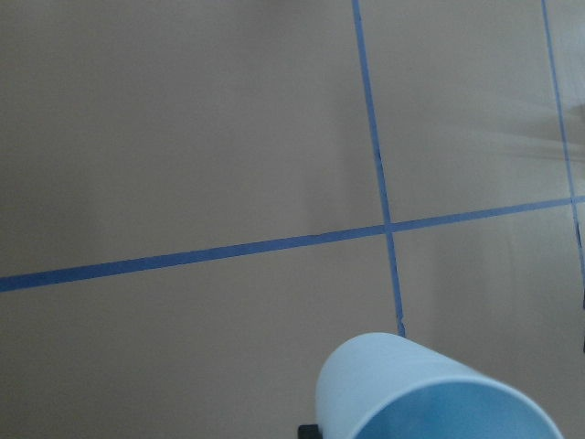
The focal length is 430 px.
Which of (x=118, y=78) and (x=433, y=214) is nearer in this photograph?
(x=118, y=78)

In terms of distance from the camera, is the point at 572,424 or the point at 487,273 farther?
the point at 572,424

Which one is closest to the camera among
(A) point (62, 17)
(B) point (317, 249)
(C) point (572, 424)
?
(A) point (62, 17)

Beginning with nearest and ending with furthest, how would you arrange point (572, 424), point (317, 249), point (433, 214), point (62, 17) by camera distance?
point (62, 17)
point (317, 249)
point (433, 214)
point (572, 424)

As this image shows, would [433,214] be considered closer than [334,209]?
No

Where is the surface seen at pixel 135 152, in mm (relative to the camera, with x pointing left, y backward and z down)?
(128, -345, -57)

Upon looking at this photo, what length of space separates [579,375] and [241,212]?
58.9 cm

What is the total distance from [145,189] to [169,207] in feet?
0.077

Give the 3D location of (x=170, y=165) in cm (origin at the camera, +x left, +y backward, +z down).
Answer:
(10.3, -35.8, -4.7)

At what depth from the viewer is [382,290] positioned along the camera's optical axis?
1.509ft

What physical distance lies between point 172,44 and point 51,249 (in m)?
0.197

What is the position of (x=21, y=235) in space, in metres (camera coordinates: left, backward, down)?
(0.193, -0.301, 0.010)

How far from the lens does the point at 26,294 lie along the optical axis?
299mm

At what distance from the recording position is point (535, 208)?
24.28 inches

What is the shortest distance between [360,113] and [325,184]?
96mm

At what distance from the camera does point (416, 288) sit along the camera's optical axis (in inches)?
19.09

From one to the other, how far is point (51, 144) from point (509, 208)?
1.808 ft

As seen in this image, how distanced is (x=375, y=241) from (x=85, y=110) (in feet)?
0.994

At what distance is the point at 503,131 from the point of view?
595mm

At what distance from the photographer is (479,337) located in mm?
530

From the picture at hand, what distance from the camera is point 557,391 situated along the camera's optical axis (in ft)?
1.974

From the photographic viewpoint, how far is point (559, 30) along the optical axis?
701 mm

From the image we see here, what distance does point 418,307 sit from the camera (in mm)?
484
